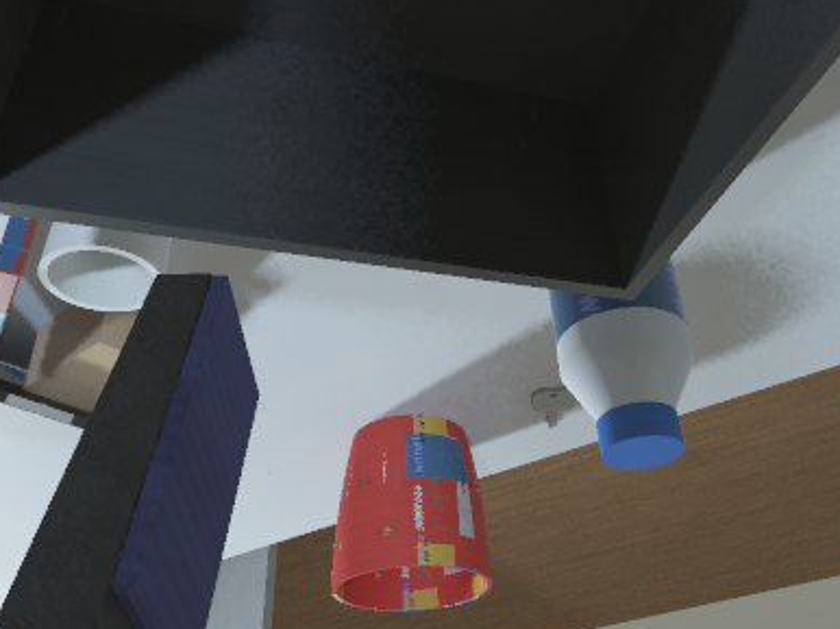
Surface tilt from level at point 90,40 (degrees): 90
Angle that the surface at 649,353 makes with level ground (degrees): 60
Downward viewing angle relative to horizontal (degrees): 32
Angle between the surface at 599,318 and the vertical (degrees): 0
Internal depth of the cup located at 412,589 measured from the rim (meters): 0.090
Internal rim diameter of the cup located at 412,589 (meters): 0.088
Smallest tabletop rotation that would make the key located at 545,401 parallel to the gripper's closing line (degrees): 90
